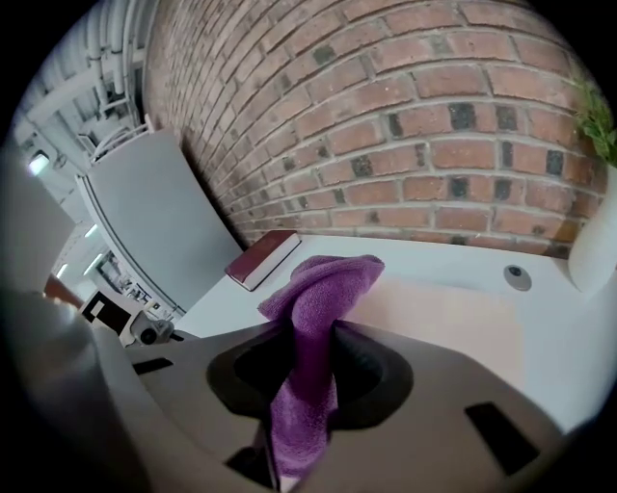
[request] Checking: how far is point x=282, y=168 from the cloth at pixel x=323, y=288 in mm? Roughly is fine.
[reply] 389 mm
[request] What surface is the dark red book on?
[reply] It is on a white tabletop.
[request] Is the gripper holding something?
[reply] Yes, it is.
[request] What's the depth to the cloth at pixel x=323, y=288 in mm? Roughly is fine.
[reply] 100 mm
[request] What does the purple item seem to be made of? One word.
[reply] Fabric
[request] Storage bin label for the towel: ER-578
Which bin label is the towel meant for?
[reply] The towel is meant for bin ER-578.
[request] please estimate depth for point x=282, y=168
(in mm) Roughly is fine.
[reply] 379 mm
